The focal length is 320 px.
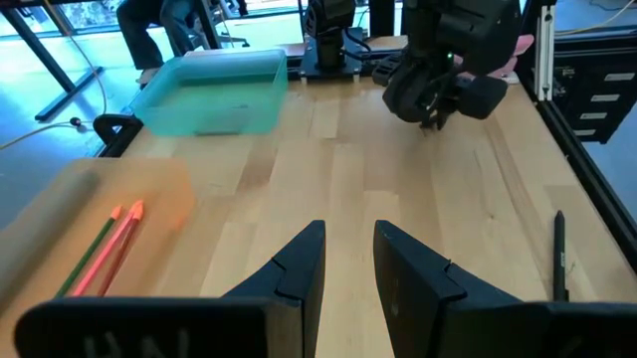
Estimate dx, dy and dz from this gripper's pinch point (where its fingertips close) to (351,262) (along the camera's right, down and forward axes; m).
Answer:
(0.026, 0.075, 0.270)

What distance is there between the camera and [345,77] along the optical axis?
651 mm

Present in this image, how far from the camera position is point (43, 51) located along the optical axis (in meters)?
2.566

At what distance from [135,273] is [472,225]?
1.388 feet

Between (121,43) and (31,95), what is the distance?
3.528 feet

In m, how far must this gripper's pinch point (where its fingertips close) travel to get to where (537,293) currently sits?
0.321

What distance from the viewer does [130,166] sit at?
464 millimetres

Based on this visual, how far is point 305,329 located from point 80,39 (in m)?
4.837

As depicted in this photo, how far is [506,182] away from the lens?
1.420ft

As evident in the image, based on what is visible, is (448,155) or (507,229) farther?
(448,155)

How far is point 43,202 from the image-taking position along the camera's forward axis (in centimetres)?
43.4

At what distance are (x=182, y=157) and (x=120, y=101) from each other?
2593mm

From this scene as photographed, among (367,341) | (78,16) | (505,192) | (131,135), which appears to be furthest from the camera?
(78,16)

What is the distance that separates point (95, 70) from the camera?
3092mm

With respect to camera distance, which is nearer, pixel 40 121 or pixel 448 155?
pixel 448 155

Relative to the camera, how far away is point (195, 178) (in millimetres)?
511

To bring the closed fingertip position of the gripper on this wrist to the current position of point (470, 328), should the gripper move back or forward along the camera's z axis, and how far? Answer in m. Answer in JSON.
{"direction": "back", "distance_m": 0.061}

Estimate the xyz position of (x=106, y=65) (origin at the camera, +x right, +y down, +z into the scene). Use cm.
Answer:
(-214.0, -116.6, 317.1)

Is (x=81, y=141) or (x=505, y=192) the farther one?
(x=81, y=141)

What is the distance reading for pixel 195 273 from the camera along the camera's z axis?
0.393 meters

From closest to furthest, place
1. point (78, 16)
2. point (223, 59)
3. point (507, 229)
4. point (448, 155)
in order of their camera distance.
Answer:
point (507, 229) → point (448, 155) → point (223, 59) → point (78, 16)

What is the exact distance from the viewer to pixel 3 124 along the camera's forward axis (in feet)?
8.388

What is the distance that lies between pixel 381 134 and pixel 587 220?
0.293 metres

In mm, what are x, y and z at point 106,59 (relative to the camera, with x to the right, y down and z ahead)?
(-2187, -1258, 3256)

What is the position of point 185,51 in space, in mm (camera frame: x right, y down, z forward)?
(-1035, -1001, 2443)

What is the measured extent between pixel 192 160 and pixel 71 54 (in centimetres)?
397.5

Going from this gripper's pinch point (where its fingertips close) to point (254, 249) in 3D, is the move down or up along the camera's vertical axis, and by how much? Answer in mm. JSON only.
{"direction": "down", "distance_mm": 66}
